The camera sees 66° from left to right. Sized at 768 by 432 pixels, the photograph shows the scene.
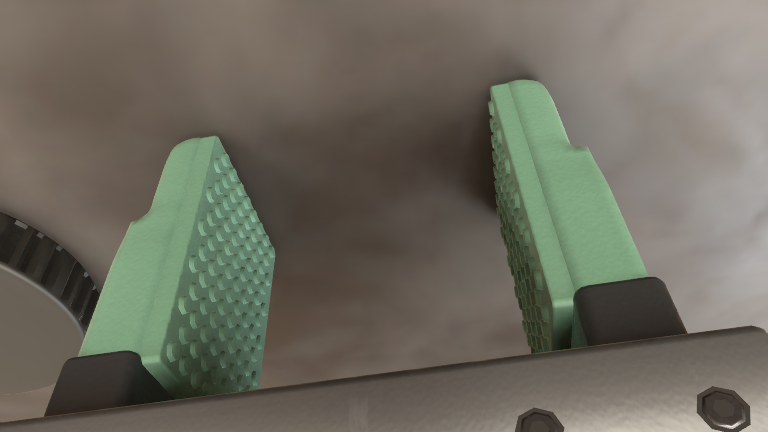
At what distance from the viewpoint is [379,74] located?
4.42 inches

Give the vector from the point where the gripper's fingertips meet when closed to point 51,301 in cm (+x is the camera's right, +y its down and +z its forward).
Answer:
(-7.3, 2.8, 0.6)

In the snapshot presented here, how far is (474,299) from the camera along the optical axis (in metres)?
0.165

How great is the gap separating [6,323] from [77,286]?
18 mm

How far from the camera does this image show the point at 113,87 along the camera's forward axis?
11.2 cm

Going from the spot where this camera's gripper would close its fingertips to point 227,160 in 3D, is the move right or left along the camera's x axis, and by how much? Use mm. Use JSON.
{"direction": "left", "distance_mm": 29}

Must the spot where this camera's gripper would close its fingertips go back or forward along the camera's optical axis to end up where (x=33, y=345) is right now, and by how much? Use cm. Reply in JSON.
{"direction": "forward", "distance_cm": 1.9}

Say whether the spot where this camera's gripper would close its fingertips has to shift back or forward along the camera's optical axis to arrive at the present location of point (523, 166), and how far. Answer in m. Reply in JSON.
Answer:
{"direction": "back", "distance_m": 0.034}

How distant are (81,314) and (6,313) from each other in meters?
0.016

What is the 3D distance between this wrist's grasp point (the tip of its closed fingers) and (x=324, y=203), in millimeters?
13

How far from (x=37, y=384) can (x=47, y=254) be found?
0.159 feet

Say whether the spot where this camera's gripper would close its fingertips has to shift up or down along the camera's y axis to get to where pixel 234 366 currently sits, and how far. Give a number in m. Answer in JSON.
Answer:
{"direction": "down", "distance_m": 0.036}

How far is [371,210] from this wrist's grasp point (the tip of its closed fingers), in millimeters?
10

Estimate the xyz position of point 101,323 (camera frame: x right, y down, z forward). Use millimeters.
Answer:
(-43, 16, 90)

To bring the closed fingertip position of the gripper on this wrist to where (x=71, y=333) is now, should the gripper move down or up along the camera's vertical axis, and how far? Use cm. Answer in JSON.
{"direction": "down", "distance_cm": 3.7}

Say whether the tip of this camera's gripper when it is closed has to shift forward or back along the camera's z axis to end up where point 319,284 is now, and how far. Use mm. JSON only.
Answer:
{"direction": "forward", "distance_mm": 26}

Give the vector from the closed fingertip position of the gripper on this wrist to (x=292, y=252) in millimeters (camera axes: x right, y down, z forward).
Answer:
(-19, 17, 17)

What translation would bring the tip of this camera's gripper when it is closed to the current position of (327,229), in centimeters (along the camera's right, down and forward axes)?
(-1.0, 1.1, 1.1)

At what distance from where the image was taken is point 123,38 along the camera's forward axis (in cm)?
10.5

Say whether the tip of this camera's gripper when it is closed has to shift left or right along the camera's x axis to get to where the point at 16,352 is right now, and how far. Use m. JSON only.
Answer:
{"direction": "left", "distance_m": 0.090}
